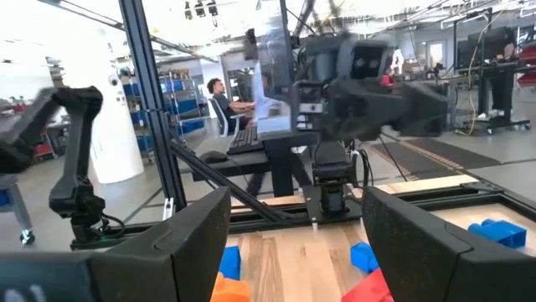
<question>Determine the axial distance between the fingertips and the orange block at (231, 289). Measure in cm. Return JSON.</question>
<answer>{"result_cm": 21.3}</answer>
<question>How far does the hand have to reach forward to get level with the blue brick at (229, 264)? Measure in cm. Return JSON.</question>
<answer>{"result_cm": 28.0}</answer>
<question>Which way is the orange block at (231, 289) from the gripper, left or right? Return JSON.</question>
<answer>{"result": "left"}</answer>
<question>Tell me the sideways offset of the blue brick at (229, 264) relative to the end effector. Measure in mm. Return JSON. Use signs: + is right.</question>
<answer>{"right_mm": -86}</answer>
